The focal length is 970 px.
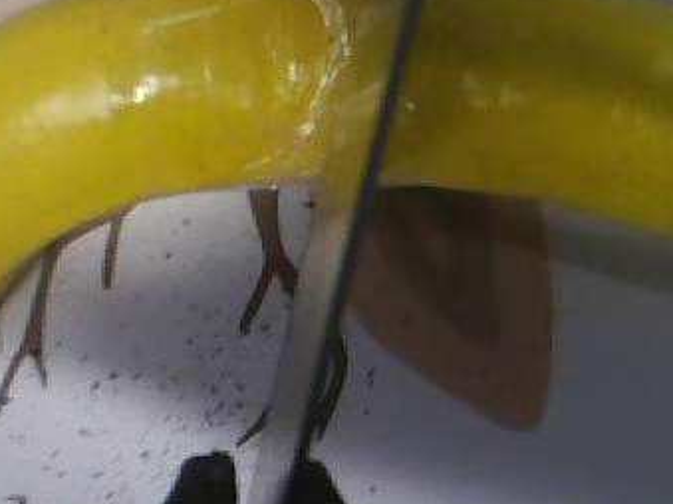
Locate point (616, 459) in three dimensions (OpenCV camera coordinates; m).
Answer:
(0.052, 0.039, 0.187)

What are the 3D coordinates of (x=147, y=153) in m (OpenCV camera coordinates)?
(-0.027, -0.014, 0.139)

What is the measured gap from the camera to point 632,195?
0.148 metres

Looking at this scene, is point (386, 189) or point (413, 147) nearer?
point (413, 147)

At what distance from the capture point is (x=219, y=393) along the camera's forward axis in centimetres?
18.0

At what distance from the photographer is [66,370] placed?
0.581ft

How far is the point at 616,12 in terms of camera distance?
0.473 ft

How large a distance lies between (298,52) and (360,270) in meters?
0.052

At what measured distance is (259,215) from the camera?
0.174 meters

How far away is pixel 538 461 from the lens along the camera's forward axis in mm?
186

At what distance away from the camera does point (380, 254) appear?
0.579ft

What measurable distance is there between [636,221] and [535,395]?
0.045 meters

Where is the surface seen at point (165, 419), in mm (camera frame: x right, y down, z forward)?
(-32, 32, 180)

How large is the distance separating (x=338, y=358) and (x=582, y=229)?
49 millimetres

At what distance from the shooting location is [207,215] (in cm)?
17.3

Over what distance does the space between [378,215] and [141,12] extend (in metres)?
0.059

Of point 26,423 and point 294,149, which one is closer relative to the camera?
point 294,149

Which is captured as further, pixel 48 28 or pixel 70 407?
pixel 70 407

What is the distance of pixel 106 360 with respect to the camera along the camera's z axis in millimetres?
177

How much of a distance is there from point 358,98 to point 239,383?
2.58 inches

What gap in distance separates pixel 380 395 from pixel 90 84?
0.264 ft
